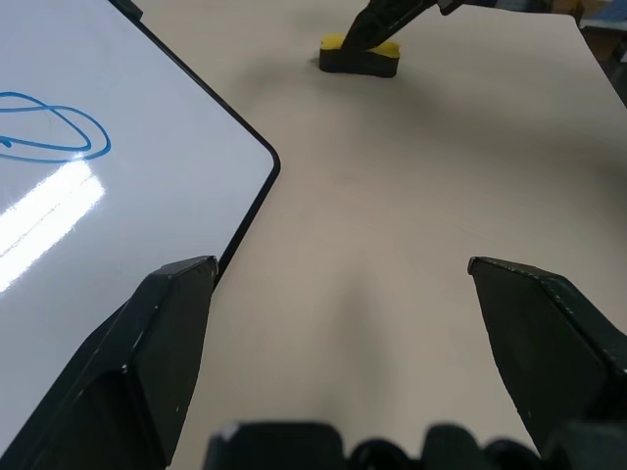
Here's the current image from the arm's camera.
Guess how far the surface at x=181, y=404 is from the lens. Measure in millimeters. Digits only. -> 75
Guess how far the surface at x=75, y=390 is from the lens. Measure in millimeters. Digits only. -> 55
Guess how far the surface at x=97, y=142 is from the lens. Measure in millimeters. Digits only. -> 159
Guess how far the surface at x=324, y=349 is from the lens. Measure in millimeters. Digits only. -> 168
Guess how far the surface at x=174, y=311 is from the lens. Measure in millimeters. Digits only. -> 72
Guess how far the surface at x=103, y=122 is from the lens. Measure in millimeters. Digits only. -> 164
Between the surface at x=103, y=122 and the surface at x=75, y=390, what's the distance, in millimeters? Digits only. -> 142
For this image, is the surface at x=42, y=144 less than 75mm away from the camera? -> no
